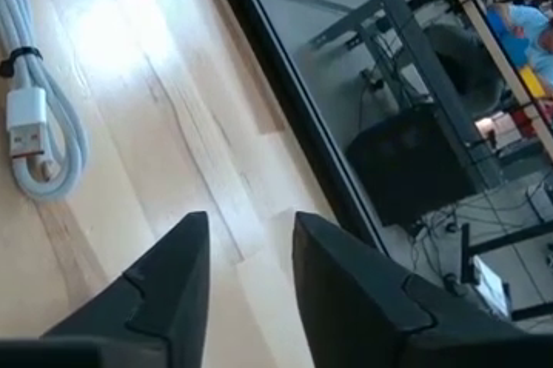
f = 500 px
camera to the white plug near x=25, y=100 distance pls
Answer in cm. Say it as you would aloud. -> Nineteen centimetres.
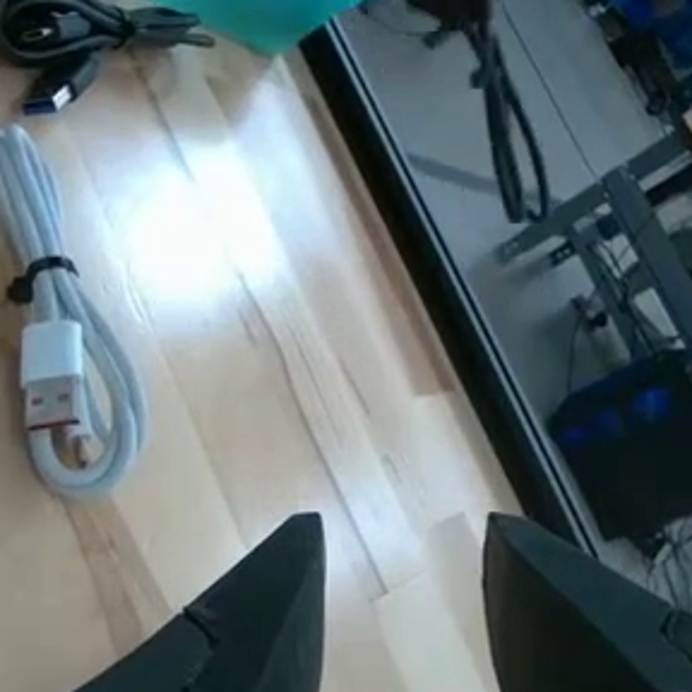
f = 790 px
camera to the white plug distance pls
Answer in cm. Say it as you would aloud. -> Nineteen centimetres.
